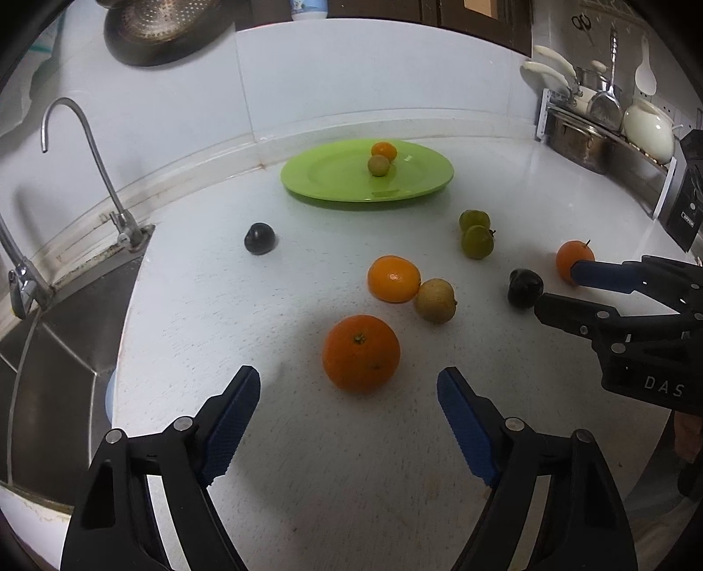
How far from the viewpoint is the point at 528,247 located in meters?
0.218

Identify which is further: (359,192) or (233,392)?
(359,192)

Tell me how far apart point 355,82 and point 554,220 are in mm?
372

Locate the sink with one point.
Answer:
[58, 352]

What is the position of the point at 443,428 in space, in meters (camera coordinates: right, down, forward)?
(0.051, 0.069, 0.125)

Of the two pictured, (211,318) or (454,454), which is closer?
(454,454)

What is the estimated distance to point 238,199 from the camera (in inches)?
12.55

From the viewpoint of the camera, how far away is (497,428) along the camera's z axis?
68mm

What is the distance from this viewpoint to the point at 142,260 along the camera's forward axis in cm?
26.5

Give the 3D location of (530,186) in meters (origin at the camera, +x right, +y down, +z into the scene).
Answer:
(0.272, -0.165, 0.311)

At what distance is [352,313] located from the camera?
18.2 centimetres

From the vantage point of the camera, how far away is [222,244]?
0.253 meters

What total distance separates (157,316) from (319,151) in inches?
12.43

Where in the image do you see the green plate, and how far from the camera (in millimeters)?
(326,185), 302 millimeters

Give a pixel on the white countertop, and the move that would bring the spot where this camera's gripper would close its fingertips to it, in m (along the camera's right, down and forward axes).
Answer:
(308, 462), offset (-0.020, 0.050, -0.011)

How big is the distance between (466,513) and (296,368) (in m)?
0.128

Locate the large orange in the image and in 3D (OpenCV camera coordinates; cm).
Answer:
(361, 352), at (0.6, 2.6, 12.6)

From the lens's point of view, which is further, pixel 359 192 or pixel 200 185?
pixel 200 185

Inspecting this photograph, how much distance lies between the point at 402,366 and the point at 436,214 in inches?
6.81

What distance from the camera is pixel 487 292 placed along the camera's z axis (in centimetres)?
18.5

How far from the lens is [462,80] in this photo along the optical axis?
1.260ft
